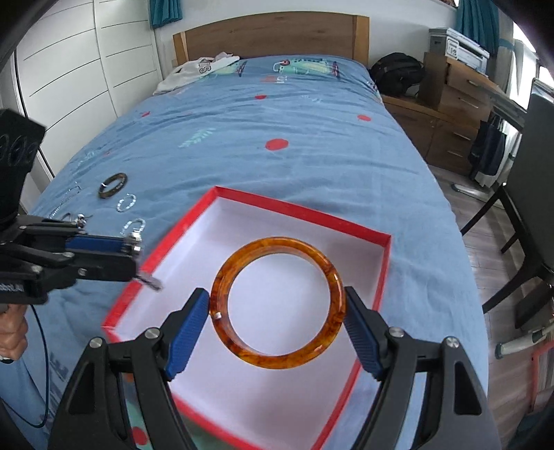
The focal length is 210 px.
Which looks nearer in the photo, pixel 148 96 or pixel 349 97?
pixel 349 97

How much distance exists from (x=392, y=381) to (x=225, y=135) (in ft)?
1.60

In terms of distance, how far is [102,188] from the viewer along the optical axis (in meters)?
0.34

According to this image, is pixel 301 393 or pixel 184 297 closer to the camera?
pixel 301 393

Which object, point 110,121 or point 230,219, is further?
point 110,121

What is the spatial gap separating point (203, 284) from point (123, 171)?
369 millimetres

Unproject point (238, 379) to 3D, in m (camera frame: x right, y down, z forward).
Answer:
(-0.029, 0.121, 0.144)

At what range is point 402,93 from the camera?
3.240 ft

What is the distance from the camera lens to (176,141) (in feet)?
1.45

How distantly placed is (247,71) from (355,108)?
816 mm

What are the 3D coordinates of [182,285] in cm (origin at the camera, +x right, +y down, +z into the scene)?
(-9.7, 5.6, 20.7)

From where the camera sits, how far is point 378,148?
14.59 inches

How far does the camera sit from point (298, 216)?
0.23 meters

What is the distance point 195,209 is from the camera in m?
0.25

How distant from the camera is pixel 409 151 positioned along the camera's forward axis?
385 millimetres

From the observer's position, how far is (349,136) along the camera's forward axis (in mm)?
401

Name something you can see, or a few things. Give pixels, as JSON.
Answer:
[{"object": "dark brown bangle", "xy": [113, 181]}, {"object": "amber tortoiseshell resin bangle", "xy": [278, 303]}]

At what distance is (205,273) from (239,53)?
5.671ft
